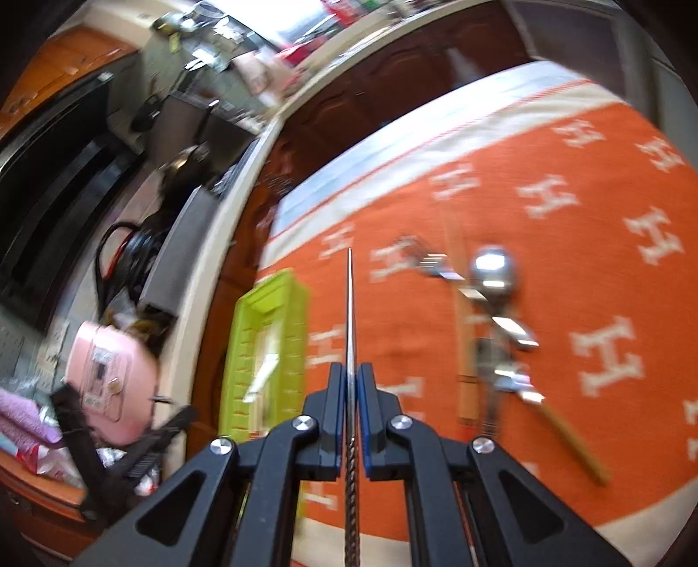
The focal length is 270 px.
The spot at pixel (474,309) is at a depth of 0.196 m.
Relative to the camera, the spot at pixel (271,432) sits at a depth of 0.073 m.
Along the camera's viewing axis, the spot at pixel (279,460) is 0.062 m out.
